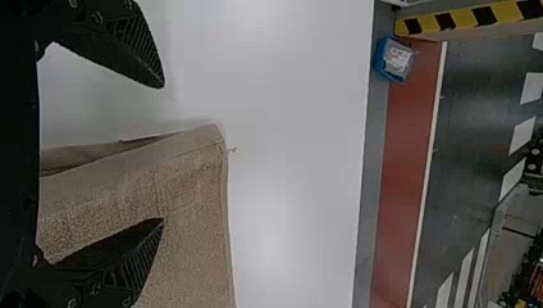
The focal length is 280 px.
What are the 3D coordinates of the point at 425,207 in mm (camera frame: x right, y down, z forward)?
(1644, 579, 2939)

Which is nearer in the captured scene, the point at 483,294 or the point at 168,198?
the point at 168,198

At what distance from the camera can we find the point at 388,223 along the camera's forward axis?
2.451 meters

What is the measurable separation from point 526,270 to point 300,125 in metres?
12.219

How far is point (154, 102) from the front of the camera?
0.705 feet

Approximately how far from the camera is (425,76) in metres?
2.355

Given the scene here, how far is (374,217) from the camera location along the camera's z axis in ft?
7.364

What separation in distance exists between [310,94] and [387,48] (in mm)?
1669

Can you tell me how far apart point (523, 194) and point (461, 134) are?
5065 mm

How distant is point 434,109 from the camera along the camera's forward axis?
2.608 m

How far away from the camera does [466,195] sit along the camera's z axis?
3.880 m

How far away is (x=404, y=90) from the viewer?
215.2 centimetres

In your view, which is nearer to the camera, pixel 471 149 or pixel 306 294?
pixel 306 294

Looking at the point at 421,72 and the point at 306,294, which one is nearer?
the point at 306,294

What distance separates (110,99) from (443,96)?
10.192 feet

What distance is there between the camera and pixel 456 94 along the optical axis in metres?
2.900

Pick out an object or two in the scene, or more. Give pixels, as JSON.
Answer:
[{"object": "small thread", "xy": [232, 150]}]

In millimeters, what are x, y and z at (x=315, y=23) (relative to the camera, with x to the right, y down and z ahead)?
(47, -139, 297)
